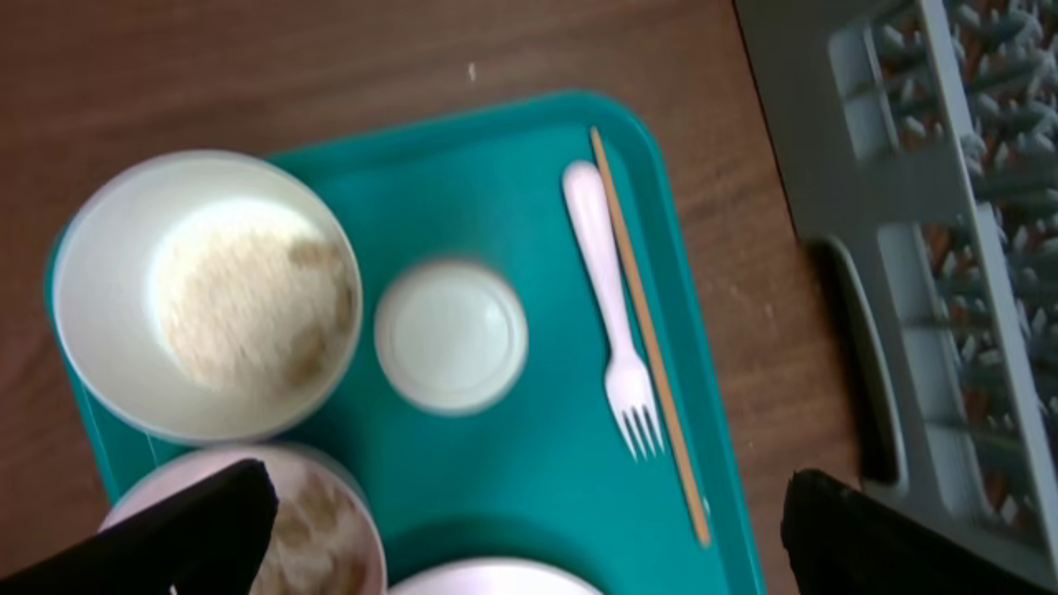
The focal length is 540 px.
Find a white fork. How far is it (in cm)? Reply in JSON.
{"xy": [630, 390], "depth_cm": 29.6}
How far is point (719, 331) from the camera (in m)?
0.31
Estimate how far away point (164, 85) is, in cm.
26.1
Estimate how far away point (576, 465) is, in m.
0.30
